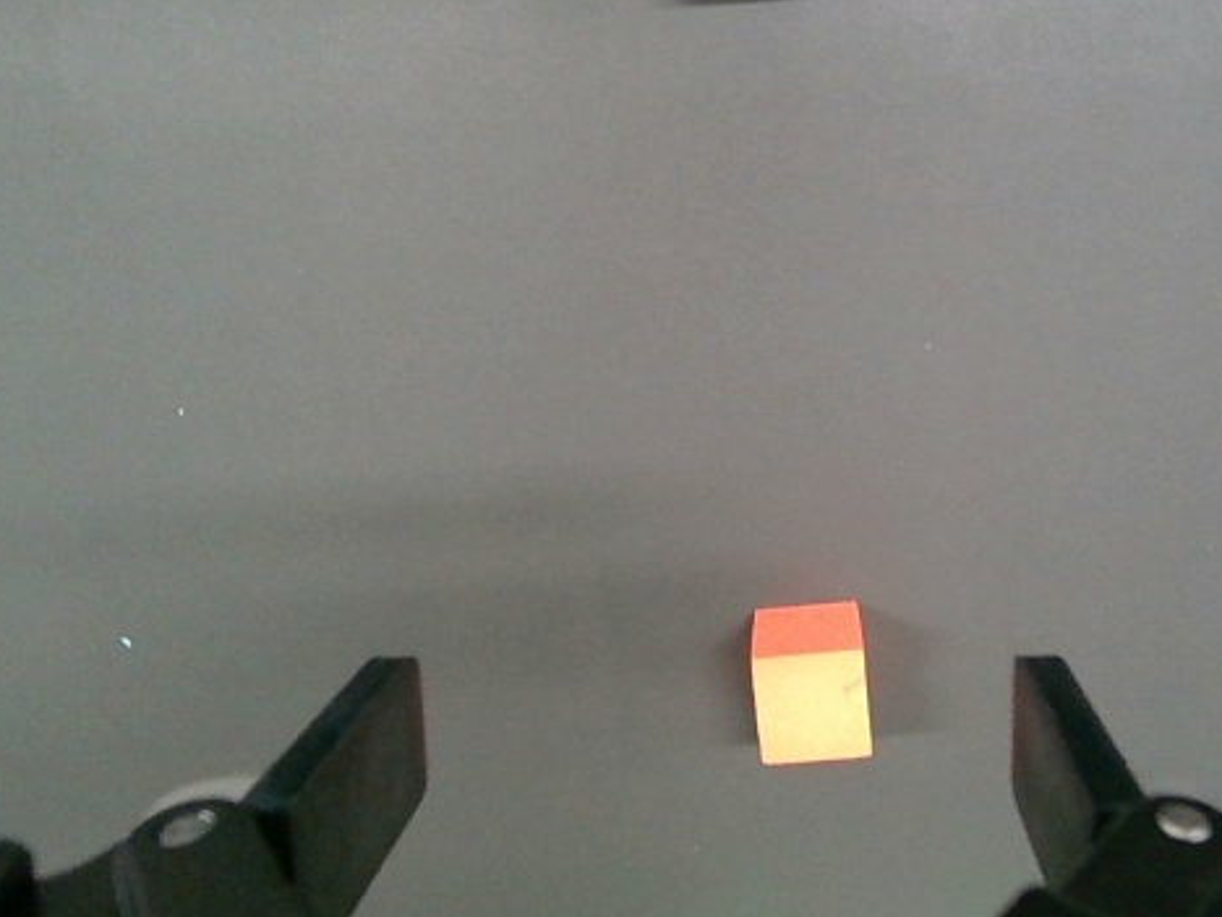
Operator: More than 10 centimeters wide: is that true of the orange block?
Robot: nope
